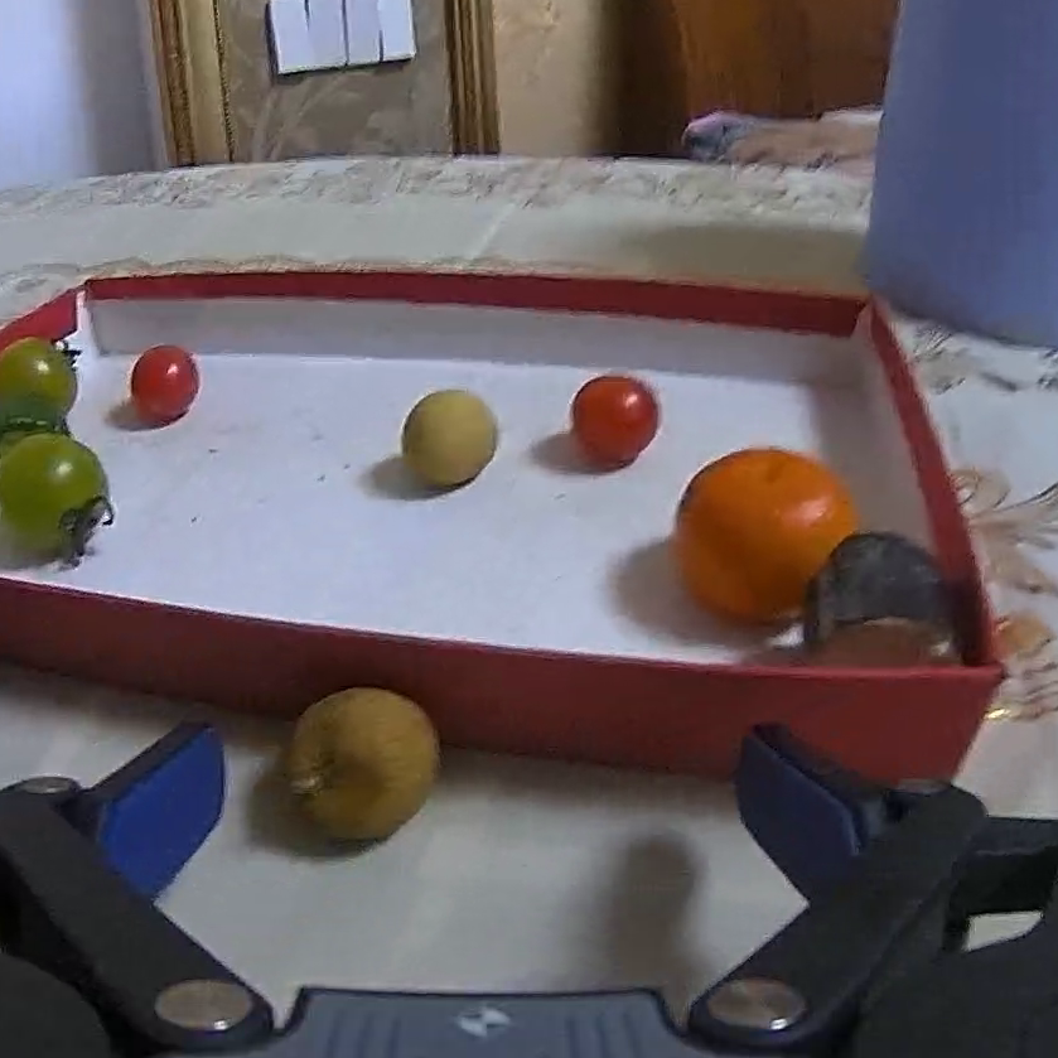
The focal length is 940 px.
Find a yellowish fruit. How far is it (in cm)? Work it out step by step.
Position in the image: (449, 436)
Endpoints: (449, 390), (449, 492)
Size in the image = 492 - 390 = 102 px
Actual size ≈ 2.9 cm
Distance = focal length * actual size / size in the image = 940 * 2.9 / 102 = 26.7 cm
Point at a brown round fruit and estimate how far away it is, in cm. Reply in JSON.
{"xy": [367, 764], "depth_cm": 16.2}
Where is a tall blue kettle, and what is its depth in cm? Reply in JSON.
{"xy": [1035, 87], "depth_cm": 31.6}
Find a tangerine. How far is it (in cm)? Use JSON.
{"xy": [764, 535], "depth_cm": 20.4}
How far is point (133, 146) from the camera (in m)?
1.009
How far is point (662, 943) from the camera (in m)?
0.146
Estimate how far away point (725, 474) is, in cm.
21.5
